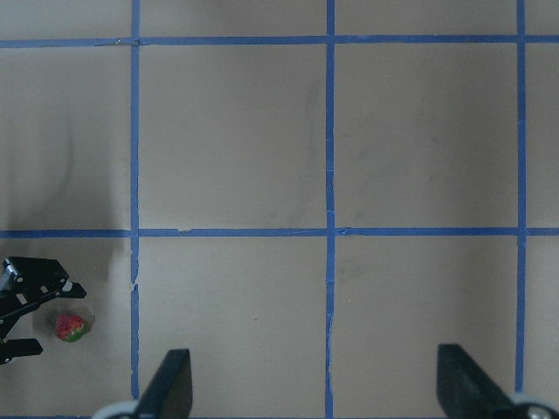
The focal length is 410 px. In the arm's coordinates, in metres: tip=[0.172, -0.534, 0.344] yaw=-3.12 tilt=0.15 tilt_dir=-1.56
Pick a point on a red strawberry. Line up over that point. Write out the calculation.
Red strawberry: pixel (71, 325)
Where the gripper would land: (294, 271)
Gap right in the image ≈ -0.269 m
Gap up in the image ≈ -0.057 m
Image right, in the arm's axes = (cos(yaw), sin(yaw)) = (cos(-3.12), sin(-3.12)) = (-1.000, -0.022)
Image up, in the arm's axes = (-sin(yaw), cos(yaw)) = (0.022, -1.000)
Move = gap right · image right + gap up · image up = -0.269 · (-1.000, -0.022) + (-0.057) · (0.022, -1.000) = (0.268, 0.063) m
Goal = tip + move = (0.172, -0.534) + (0.268, 0.063) = (0.440, -0.471) m
Distance to move = √(0.268² + 0.063²) = 0.275 m
Lined up before the move (within 0.02 m)? 0.275 ≥ 0.02, so no
